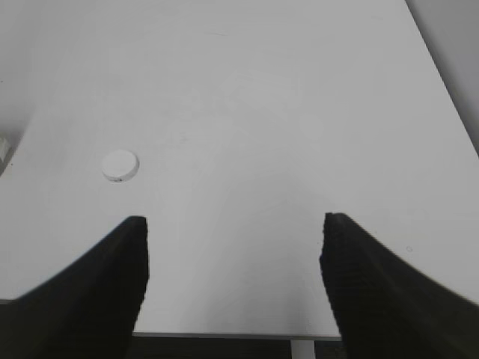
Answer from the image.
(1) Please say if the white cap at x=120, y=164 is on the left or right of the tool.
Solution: From what I can see, left.
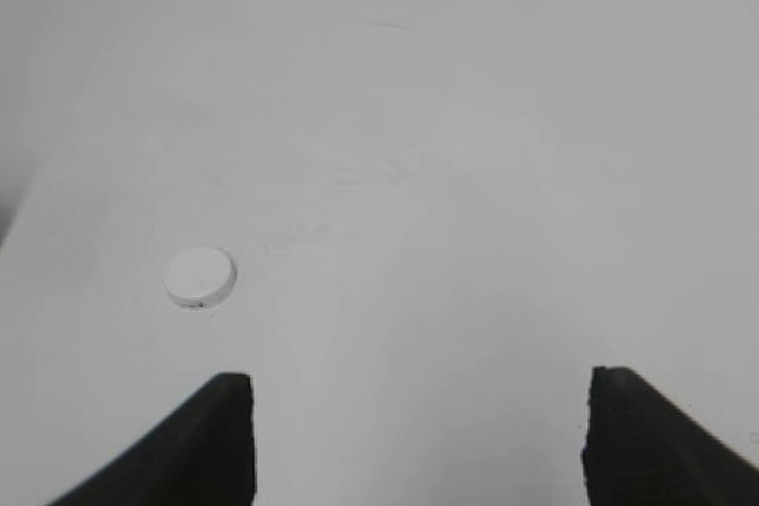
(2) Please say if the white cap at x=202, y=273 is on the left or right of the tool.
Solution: From what I can see, left.
